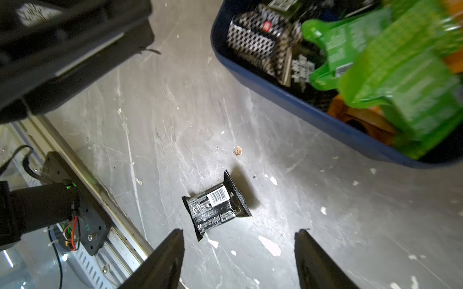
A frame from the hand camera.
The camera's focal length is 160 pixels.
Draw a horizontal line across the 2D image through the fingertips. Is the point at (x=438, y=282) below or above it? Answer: below
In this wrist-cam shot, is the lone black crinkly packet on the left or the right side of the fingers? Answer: left
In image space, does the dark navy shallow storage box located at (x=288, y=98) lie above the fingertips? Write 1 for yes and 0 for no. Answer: 1
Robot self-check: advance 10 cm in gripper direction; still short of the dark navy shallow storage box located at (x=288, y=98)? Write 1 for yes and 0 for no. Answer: 0
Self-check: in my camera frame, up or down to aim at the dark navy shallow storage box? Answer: up
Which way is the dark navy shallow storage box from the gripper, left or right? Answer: right
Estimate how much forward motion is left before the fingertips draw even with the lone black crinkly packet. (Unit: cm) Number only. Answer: 6.9
